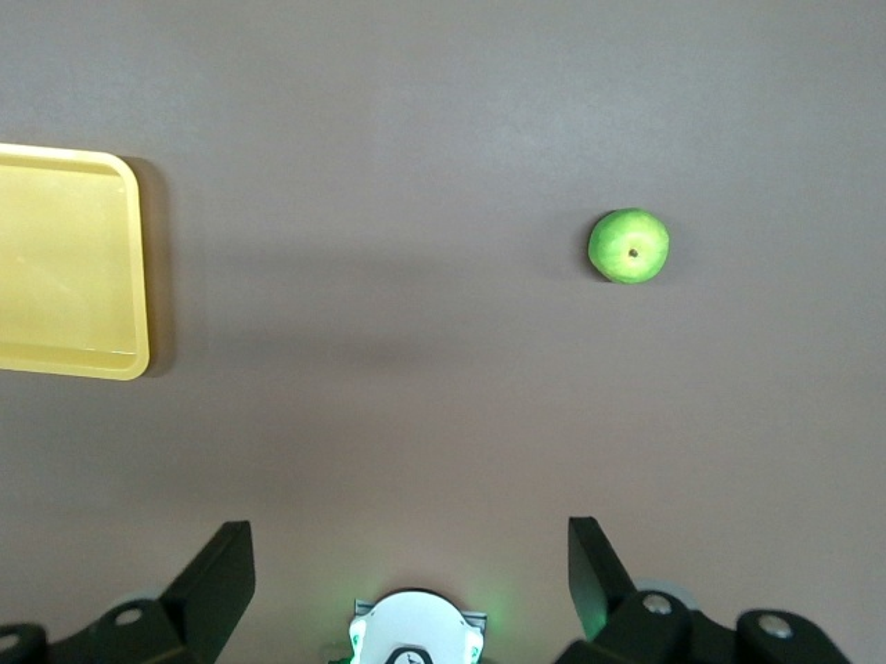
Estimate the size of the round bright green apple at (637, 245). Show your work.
Physical size ≈ 7.8 cm
Opposite edges: (589, 245), (667, 245)
Apparent size = 667 - 589 = 78 px
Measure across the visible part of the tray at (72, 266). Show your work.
Physical size ≈ 26.0 cm
Opposite edges: (74, 151), (74, 374)
Apparent size = 374 - 151 = 223 px
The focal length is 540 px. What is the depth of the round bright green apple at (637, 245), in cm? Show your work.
Depth = focal length · physical size / apparent size = 540 · 7.8 / 78 = 54.0 cm
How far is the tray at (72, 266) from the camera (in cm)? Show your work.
Depth = focal length · physical size / apparent size = 540 · 26.0 / 223 = 63.0 cm
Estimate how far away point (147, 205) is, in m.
0.614
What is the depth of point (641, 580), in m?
0.719
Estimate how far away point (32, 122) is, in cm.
59.5
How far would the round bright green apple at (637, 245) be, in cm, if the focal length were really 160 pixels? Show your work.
Depth = focal length · physical size / apparent size = 160 · 7.8 / 78 = 16.0 cm
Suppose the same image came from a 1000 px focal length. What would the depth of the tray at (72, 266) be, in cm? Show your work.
Depth = focal length · physical size / apparent size = 1000 · 26.0 / 223 = 116.6 cm
